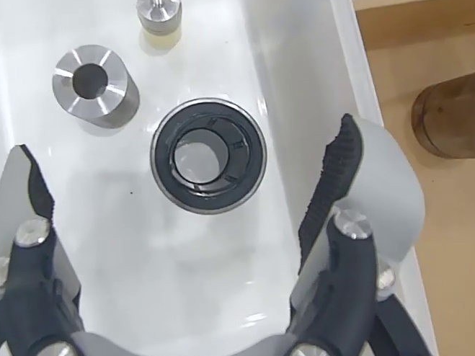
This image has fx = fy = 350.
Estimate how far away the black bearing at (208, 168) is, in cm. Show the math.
Physical span ~ 5.0 cm
Opposite edges: (208, 98), (208, 214)
Apparent span = 214 - 98 = 116 px
Depth = focal length * physical span / apparent span = 350 * 5.0 / 116 = 15.1 cm
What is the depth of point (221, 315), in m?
0.216
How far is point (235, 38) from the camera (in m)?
0.227
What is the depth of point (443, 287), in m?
0.221
